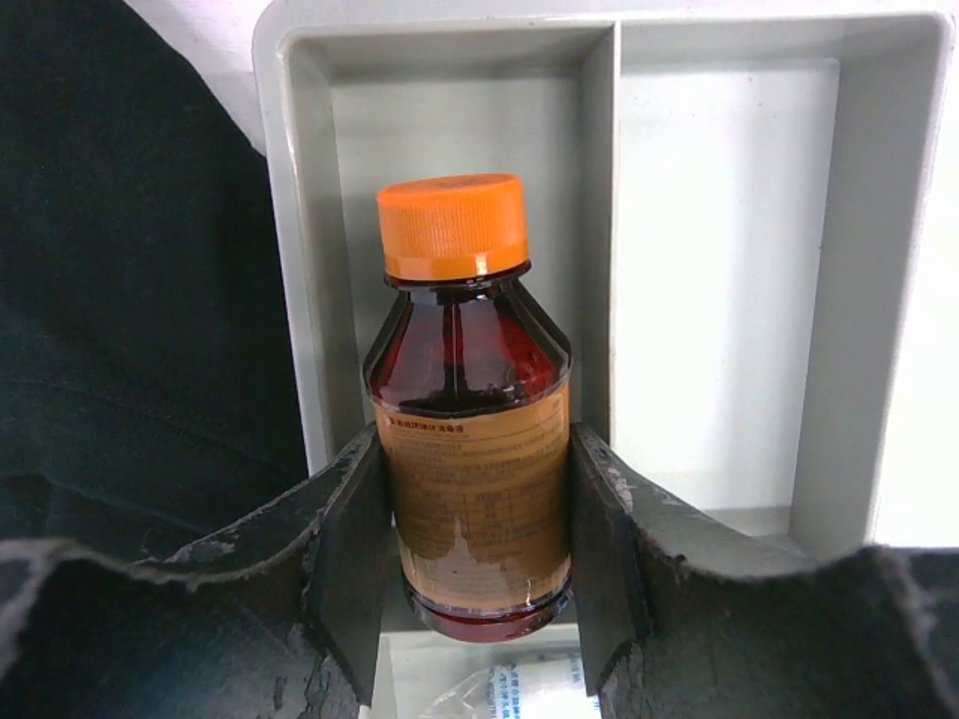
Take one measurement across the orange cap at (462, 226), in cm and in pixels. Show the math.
Real size ≈ 2.7 cm
Edges: (381, 236), (526, 219)
Size in pixels = sqrt((526 - 381)^2 + (236 - 219)^2) = 146 px
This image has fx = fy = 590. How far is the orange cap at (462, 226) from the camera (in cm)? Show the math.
Distance from the camera = focal length * real size / size in pixels = 590 * 2.7 / 146 = 10.9 cm
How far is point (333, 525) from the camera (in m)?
0.083
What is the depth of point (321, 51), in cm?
12.0
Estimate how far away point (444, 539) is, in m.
0.118
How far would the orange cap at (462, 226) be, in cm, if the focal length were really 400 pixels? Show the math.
Distance from the camera = focal length * real size / size in pixels = 400 * 2.7 / 146 = 7.4 cm
